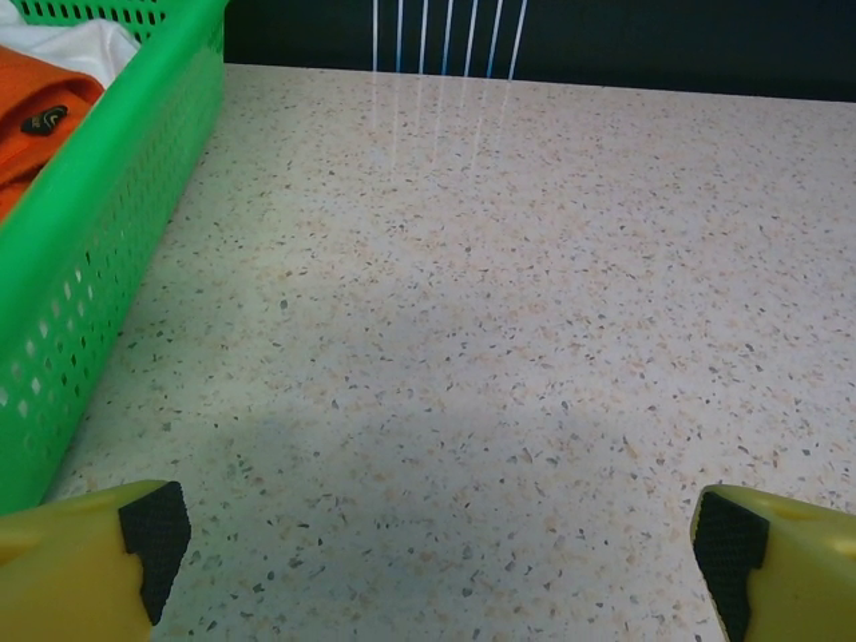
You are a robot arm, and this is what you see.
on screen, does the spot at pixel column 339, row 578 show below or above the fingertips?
below
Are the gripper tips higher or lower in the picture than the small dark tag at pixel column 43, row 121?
lower
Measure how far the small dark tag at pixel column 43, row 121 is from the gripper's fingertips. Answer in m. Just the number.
0.214
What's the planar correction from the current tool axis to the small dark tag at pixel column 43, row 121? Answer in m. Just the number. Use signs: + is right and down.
-0.152, -0.051
